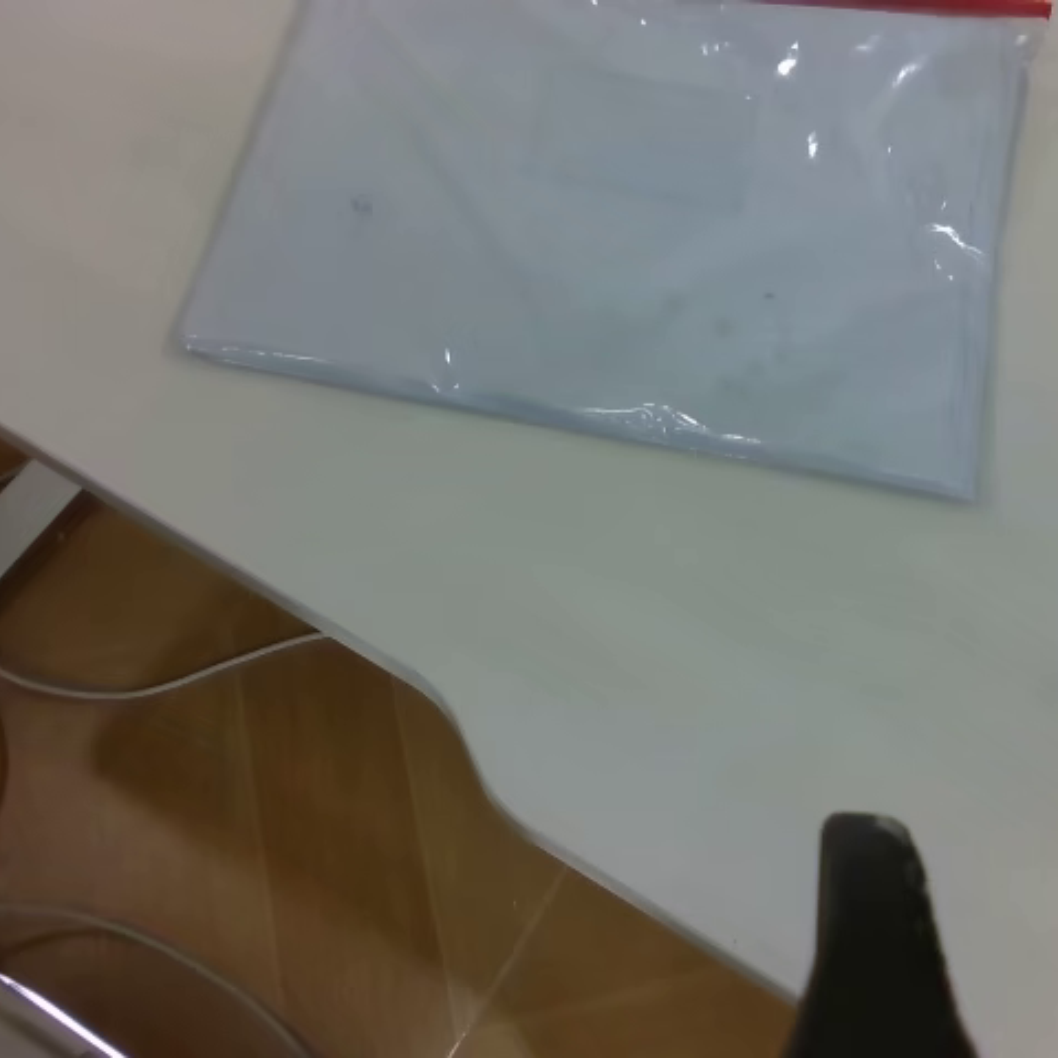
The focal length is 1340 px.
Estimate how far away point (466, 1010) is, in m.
1.18
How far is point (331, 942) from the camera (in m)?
1.20
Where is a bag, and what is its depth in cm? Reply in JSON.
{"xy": [635, 223], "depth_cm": 55.3}
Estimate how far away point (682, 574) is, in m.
0.49
